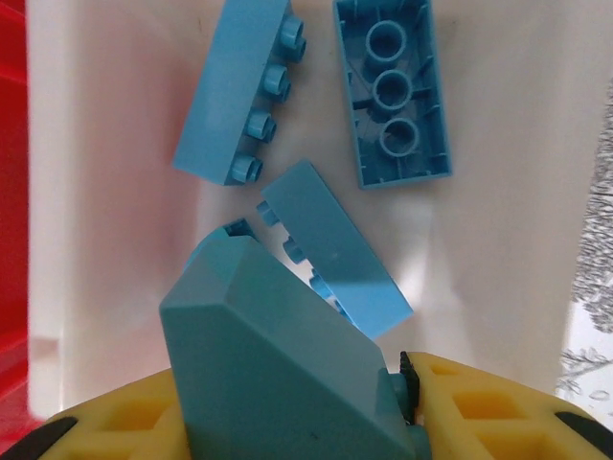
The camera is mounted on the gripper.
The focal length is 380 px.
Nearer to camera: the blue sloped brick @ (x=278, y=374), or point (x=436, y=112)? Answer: the blue sloped brick @ (x=278, y=374)
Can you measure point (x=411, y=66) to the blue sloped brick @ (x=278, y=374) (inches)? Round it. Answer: 5 inches
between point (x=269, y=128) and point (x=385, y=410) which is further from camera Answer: point (x=269, y=128)
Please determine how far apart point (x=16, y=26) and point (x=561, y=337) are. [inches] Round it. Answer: 6 inches
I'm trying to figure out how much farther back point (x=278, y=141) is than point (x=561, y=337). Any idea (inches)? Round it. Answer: 3 inches
